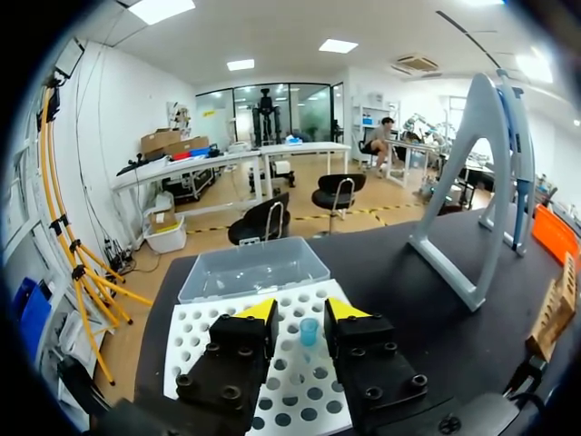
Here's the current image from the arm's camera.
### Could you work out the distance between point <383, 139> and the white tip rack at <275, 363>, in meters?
3.706 meters.

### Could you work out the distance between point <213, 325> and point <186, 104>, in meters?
5.338 meters.

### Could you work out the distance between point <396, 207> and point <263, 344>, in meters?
2.451 meters.

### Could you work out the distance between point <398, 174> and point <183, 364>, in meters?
4.037 meters.

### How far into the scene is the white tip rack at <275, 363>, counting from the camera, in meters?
0.089 meters.

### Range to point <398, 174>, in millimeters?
3378 millimeters.

